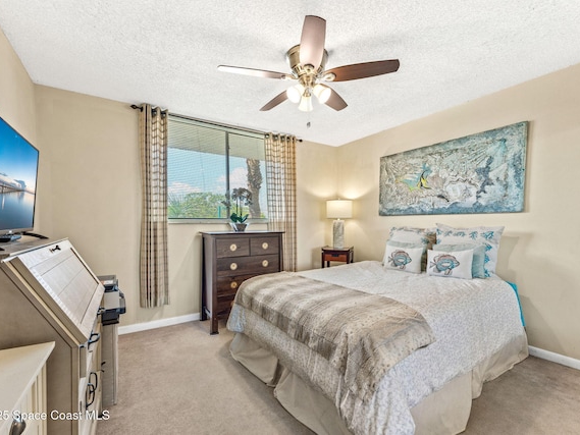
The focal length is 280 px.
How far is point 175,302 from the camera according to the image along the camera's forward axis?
3324 millimetres

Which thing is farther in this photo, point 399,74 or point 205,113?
point 205,113

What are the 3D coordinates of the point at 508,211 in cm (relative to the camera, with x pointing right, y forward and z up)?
(211, 261, 6)

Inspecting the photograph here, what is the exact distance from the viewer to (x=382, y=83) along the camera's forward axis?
2525mm

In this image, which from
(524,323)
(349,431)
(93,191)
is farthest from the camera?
(93,191)

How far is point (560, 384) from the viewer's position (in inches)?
77.9

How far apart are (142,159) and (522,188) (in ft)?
12.6

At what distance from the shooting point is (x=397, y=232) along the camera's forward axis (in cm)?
320

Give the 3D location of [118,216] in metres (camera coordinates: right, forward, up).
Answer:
(-1.82, 3.02, 0.01)

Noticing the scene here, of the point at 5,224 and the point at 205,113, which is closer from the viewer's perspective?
the point at 5,224

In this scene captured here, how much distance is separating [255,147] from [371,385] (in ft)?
11.1

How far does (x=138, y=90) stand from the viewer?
275 centimetres

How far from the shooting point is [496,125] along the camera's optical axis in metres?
2.71

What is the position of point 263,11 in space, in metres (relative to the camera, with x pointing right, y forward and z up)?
(-0.16, 1.69, 1.25)

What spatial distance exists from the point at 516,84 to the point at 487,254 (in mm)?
1627

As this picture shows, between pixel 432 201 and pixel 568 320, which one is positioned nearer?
pixel 568 320

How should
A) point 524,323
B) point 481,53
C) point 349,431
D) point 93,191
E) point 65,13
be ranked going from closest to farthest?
point 349,431, point 65,13, point 481,53, point 524,323, point 93,191

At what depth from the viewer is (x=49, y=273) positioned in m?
1.18

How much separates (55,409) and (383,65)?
2.31 m

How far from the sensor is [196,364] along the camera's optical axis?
2.35 meters

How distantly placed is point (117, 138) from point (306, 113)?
2104mm

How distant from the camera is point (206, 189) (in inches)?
142

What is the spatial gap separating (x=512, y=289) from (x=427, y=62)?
6.64 ft
